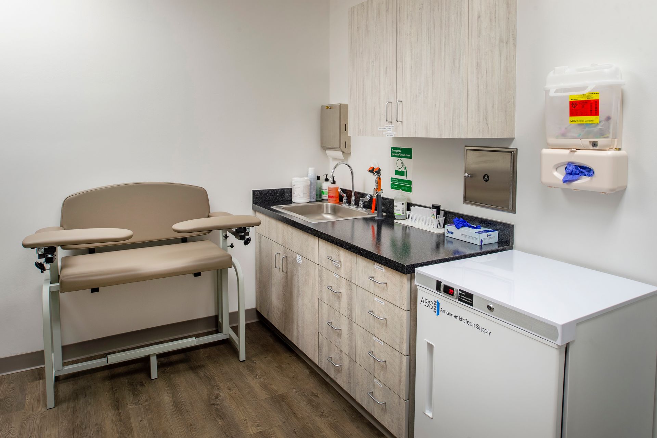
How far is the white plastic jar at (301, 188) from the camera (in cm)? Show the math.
Endpoints: (300, 176), (300, 203)
Real span ~ 19.5 cm
Span in pixels = 203 - 176 = 27 px
Focal length ~ 480 px
Distance = focal length * real span / span in pixels = 480 * 19.5 / 27 = 346.7 cm
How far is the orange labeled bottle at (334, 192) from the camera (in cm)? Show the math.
Endpoints: (332, 177), (332, 203)
Real span ~ 19.3 cm
Span in pixels = 203 - 177 = 26 px
Distance = focal length * real span / span in pixels = 480 * 19.3 / 26 = 356.3 cm
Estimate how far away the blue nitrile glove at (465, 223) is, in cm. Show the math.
Endpoints: (453, 223), (480, 226)
Real span ~ 13.8 cm
Span in pixels = sqrt((480 - 453)**2 + (226 - 223)**2) = 27 px
Distance = focal length * real span / span in pixels = 480 * 13.8 / 27 = 245.3 cm
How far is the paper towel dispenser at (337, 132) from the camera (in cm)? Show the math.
Endpoints: (335, 103), (337, 151)
Real span ~ 35.3 cm
Span in pixels = sqrt((337 - 335)**2 + (151 - 103)**2) = 48 px
Distance = focal length * real span / span in pixels = 480 * 35.3 / 48 = 353.0 cm
